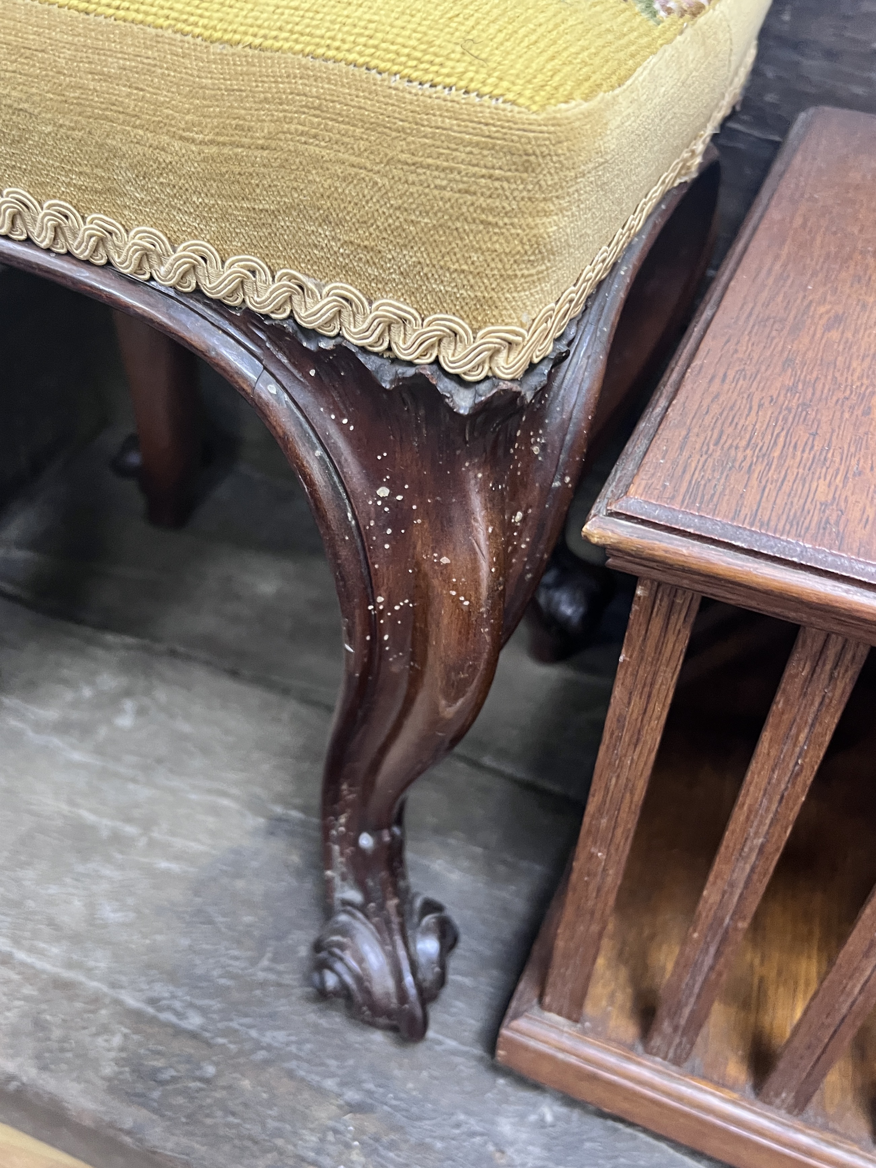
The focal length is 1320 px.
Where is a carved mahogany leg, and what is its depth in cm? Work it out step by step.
Location: (621, 404)
Edges: (544, 660), (713, 159)
Size in pixels = sqrt((713 - 544)**2 + (660 - 159)**2) = 529 px
Physical size ~ 28.4 cm
Distance from the camera = focal length * physical size / size in pixels = 1320 * 28.4 / 529 = 70.9 cm
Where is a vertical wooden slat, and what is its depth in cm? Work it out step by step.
Location: (758, 832)
Edges: (663, 1056), (835, 635)
Size in pixels = sqrt((835 - 663)**2 + (1056 - 635)**2) = 455 px
Physical size ~ 16.7 cm
Distance from the camera = focal length * physical size / size in pixels = 1320 * 16.7 / 455 = 48.4 cm
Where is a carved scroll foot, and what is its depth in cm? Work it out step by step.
Location: (381, 966)
Edges: (313, 981), (454, 945)
Size in pixels = sqrt((454 - 313)**2 + (981 - 945)**2) = 146 px
Physical size ~ 6.8 cm
Distance from the camera = focal length * physical size / size in pixels = 1320 * 6.8 / 146 = 61.5 cm
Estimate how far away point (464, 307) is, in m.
0.435
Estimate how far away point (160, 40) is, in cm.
43.7
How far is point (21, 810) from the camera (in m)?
0.693
